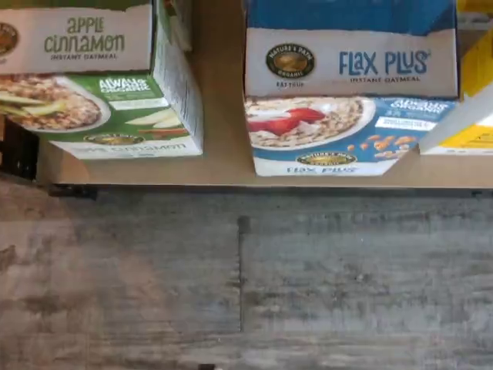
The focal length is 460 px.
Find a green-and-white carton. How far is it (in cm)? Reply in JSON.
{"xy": [131, 115], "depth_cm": 33.4}
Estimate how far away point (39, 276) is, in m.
0.551
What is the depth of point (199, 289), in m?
0.536
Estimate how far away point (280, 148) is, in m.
0.355
